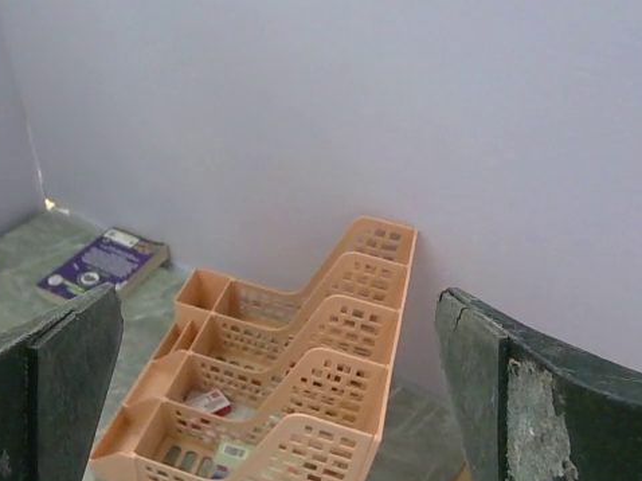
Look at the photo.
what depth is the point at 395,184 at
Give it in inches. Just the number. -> 27.1
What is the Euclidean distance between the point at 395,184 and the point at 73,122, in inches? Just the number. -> 23.7
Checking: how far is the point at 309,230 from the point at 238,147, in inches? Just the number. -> 6.4
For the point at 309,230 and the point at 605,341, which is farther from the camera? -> point at 309,230
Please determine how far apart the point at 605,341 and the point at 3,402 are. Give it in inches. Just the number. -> 28.7
